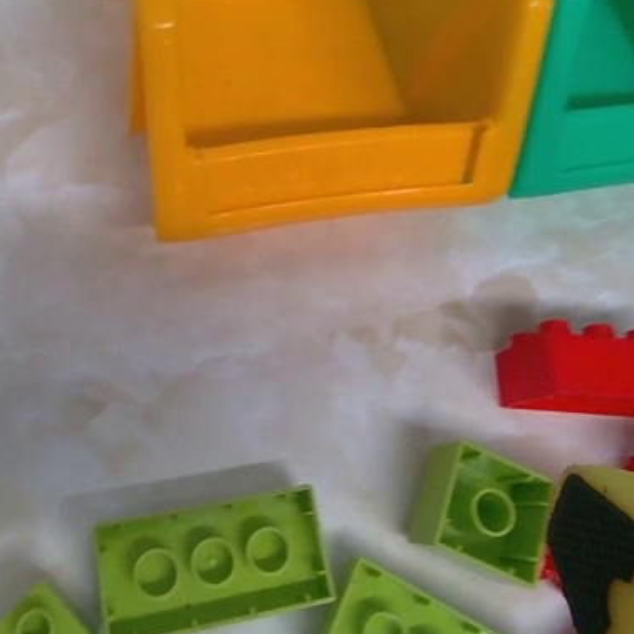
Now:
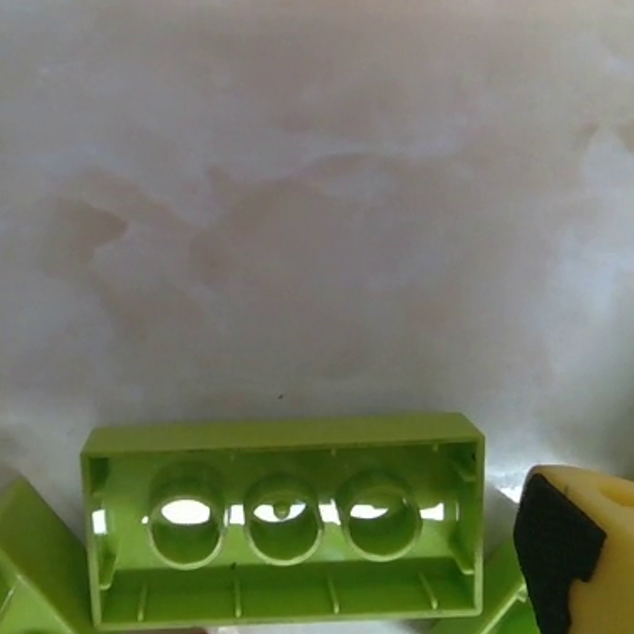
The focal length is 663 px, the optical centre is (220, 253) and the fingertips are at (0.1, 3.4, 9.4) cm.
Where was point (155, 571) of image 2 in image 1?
[140, 616]
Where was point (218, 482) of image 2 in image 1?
[171, 541]
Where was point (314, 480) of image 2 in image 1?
[225, 529]
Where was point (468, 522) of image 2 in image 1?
[315, 540]
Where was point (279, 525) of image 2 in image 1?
[210, 566]
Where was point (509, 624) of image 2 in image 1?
[352, 608]
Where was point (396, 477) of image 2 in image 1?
[270, 519]
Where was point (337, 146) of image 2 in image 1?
[213, 353]
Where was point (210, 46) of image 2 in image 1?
[142, 310]
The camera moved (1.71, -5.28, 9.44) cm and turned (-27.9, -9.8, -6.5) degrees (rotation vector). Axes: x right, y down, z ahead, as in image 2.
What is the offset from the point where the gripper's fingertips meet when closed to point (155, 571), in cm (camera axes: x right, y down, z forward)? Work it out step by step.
In image 1: (140, 616)
Lens distortion: small
Corrected for the turn = (140, 616) rotated by (27.9, 9.8, 6.5) degrees = (240, 257)
Disparity in y = 257 - 571 = -314 px
Pixels from centre = 257 - 253 = 4 px
Depth = (focal length × move down - pixels from centre × move ahead) / disparity = (663 × (-5.28) - 4 × 9.44) / (-314) = (-3500.64 - 37.76) / (-314) = -3538.4 / (-314) = 11.3 cm
Right of the camera = (x - centre x) × depth / focal length = (155 - 220) × 11.3 / 663 = -1.1 cm
Down from the camera = (y - centre y) × depth / focal length = (571 - 253) × 11.3 / 663 = 5.4 cm
Offset = (right, down, depth) - fingertips = (-1.1, 5.4, 11.3) - (0.1, 3.4, 9.4) = (-1.2, 2.0, 1.9) cm
Would the fingertips close on that exact spot? no
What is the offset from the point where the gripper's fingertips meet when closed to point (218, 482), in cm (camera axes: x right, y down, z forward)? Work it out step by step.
In image 1: (171, 541)
Lens distortion: small
Corrected for the turn = (171, 541) rotated by (27.9, 9.8, 6.5) degrees = (274, 201)
Disparity in y = 201 - 482 = -281 px
Pixels from centre = 201 - 253 = -52 px
Depth = (focal length × move down - pixels from centre × move ahead) / disparity = (663 × (-5.28) - (-52) × 9.44) / (-281) = (-3500.64 - (-490.88)) / (-281) = -3009.76 / (-281) = 10.7 cm
Right of the camera = (x - centre x) × depth / focal length = (218 - 220) × 10.7 / 663 = 0.0 cm
Down from the camera = (y - centre y) × depth / focal length = (482 - 253) × 10.7 / 663 = 3.7 cm
Offset = (right, down, depth) - fingertips = (0.0, 3.7, 10.7) - (0.1, 3.4, 9.4) = (-0.1, 0.3, 1.3) cm
Would the fingertips close on that exact spot? maybe
